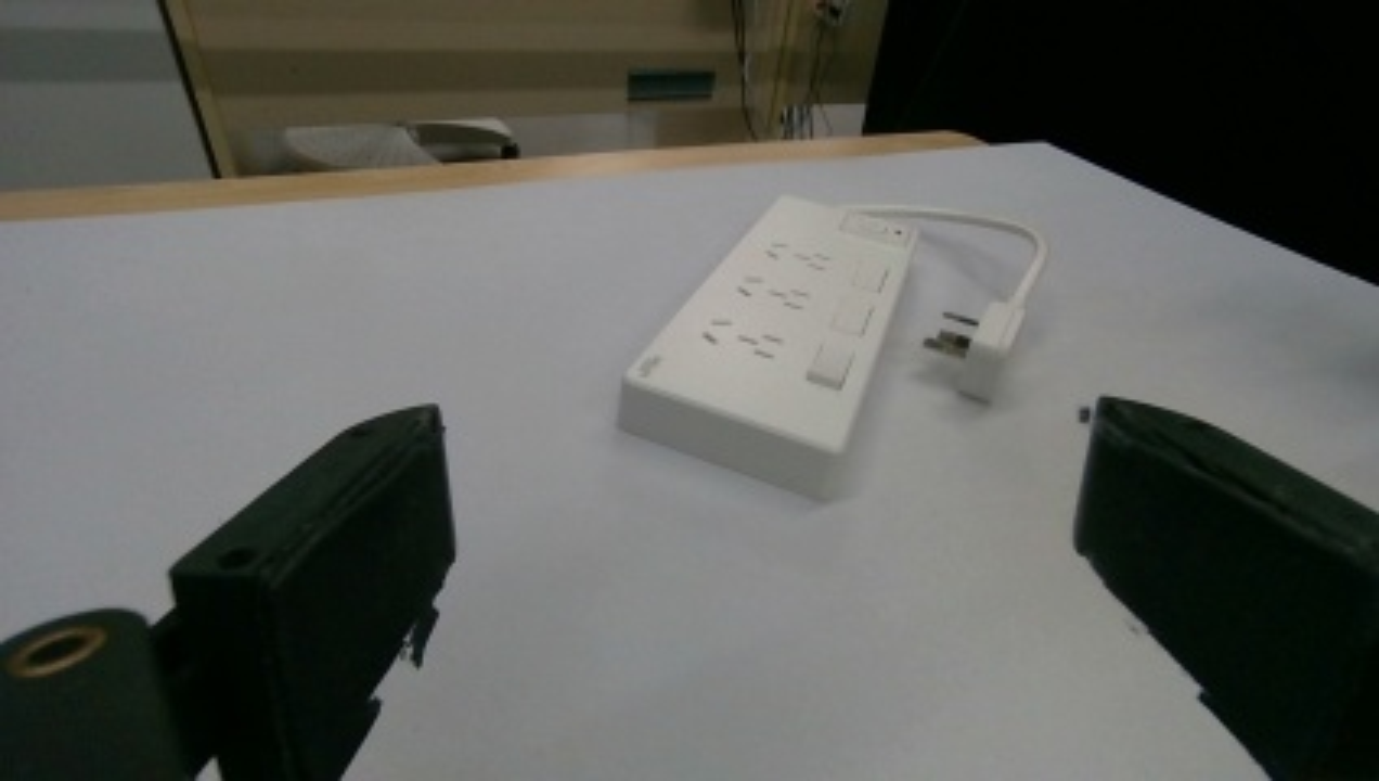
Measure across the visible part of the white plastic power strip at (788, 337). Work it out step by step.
Actual size ≈ 8.3 cm
Endpoints: (686, 303), (871, 365)
Apparent size = √((871 − 686)² + (365 − 303)²) = 195 px
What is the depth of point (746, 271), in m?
0.339
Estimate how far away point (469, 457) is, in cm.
25.6
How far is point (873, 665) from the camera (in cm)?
20.6
